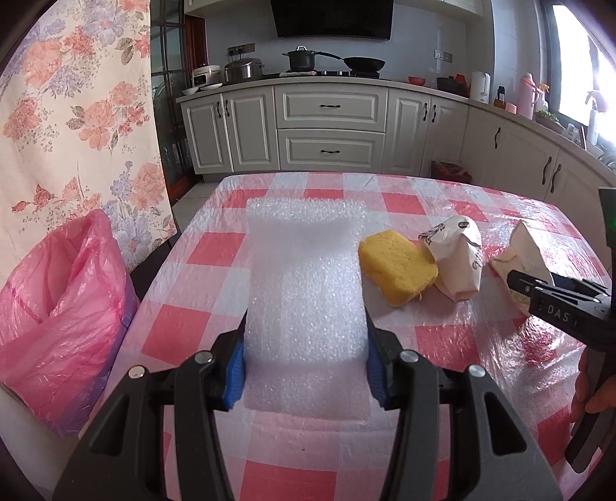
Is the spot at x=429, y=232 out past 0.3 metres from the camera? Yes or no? No
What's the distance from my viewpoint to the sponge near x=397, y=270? Approximately 0.178 metres.
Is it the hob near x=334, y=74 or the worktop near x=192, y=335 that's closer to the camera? The worktop.
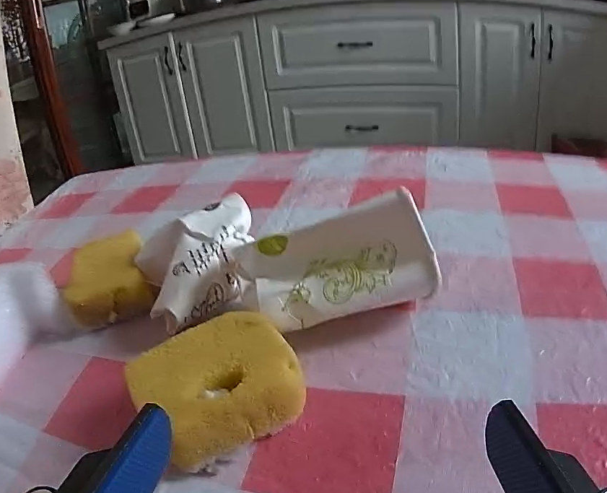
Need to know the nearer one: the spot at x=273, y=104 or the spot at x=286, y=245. Should be the spot at x=286, y=245.
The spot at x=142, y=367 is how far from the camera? 0.171 metres from the camera.
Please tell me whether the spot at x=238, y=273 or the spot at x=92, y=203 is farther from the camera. My answer is the spot at x=92, y=203.
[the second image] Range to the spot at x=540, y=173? Looks like 0.348 metres.
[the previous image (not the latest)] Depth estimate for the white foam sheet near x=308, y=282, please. Roughly 0.101 metres.
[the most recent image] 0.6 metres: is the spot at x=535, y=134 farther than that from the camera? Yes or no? Yes
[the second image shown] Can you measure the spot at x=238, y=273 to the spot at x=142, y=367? About 0.063 metres, straight-line.
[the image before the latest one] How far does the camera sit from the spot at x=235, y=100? The camera is 1.340 metres from the spot at x=235, y=100.
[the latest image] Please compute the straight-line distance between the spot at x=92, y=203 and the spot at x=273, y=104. Just about 1.376 metres.
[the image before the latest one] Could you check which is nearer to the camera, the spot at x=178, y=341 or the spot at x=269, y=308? The nearer one is the spot at x=269, y=308.
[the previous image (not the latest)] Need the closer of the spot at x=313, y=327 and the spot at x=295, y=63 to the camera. It looks like the spot at x=313, y=327 is nearer.
